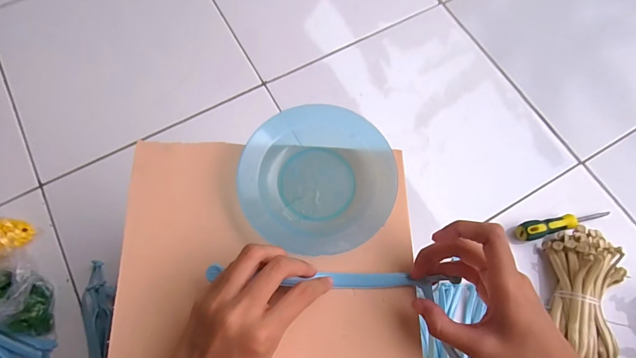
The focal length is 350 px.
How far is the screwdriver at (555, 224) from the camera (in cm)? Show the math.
Opposite edges: (512, 234), (608, 215)
Real size across the line of sight ≈ 15.1 cm
Size in the image = √((608 - 512)² + (234 - 215)²) = 98 px
Depth = focal length × real size / size in the image = 350 × 15.1 / 98 = 53.9 cm
